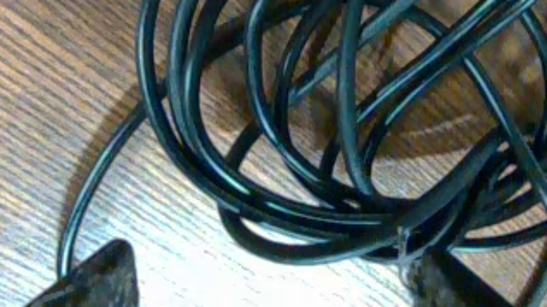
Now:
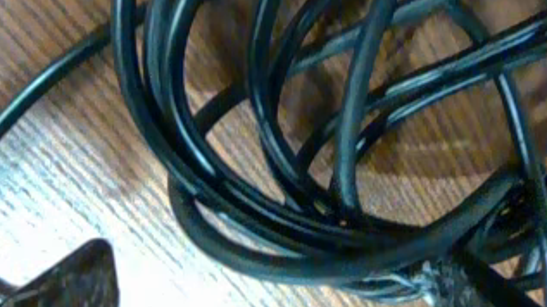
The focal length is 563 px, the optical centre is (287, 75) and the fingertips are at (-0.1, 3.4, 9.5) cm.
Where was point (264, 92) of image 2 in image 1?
[272, 122]
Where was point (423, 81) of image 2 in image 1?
[404, 80]
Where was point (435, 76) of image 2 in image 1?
[412, 73]
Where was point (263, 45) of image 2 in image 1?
[258, 87]
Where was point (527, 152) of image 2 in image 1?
[504, 120]
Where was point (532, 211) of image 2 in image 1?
[524, 168]
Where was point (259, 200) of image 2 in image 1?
[293, 207]
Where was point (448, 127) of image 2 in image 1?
[446, 108]
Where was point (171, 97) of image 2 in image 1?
[205, 143]
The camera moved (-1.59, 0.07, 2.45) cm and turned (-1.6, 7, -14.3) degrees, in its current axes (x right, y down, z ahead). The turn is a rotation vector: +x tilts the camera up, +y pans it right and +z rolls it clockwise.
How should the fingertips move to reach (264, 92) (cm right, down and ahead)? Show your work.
In image 1: (272, 122)
Lens distortion: small
Corrected for the turn = (272, 122) rotated by (1.6, -7, 14.3) degrees = (194, 93)
Disparity in x = 194 - 264 = -70 px
Pixels from centre = 194 - 287 = -93 px
Depth = (focal length * move right - pixels from centre * move ahead) / disparity = (563 * (-1.59) - (-93) * 2.45) / (-70) = (-895.17 - (-227.85)) / (-70) = -667.32 / (-70) = 9.5 cm
Right of the camera = (x - centre x) * depth / focal length = (264 - 287) * 9.5 / 563 = -0.4 cm
Down from the camera = (y - centre y) * depth / focal length = (92 - 75) * 9.5 / 563 = 0.3 cm
From the fingertips = (right, down, depth) - fingertips = (-0.4, 0.3, 9.5) - (-0.1, 3.4, 9.5) = (-0.3, -3.1, 0.0) cm
Would the fingertips close on that exact spot? no
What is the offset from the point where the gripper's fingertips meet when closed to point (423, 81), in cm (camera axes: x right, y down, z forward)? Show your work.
In image 1: (404, 80)
Lens distortion: small
Corrected for the turn = (404, 80) rotated by (1.6, -7, 14.3) degrees = (332, 84)
Disparity in x = 332 - 423 = -91 px
Pixels from centre = 332 - 287 = 45 px
Depth = (focal length * move right - pixels from centre * move ahead) / disparity = (563 * (-1.59) - 45 * 2.45) / (-91) = (-895.17 - 110.25) / (-91) = -1005.42 / (-91) = 11.0 cm
Right of the camera = (x - centre x) * depth / focal length = (423 - 287) * 11.0 / 563 = 2.7 cm
Down from the camera = (y - centre y) * depth / focal length = (81 - 75) * 11.0 / 563 = 0.1 cm
From the fingertips = (right, down, depth) - fingertips = (2.7, 0.1, 11.0) - (-0.1, 3.4, 9.5) = (2.8, -3.3, 1.5) cm
Would the fingertips close on that exact spot? no
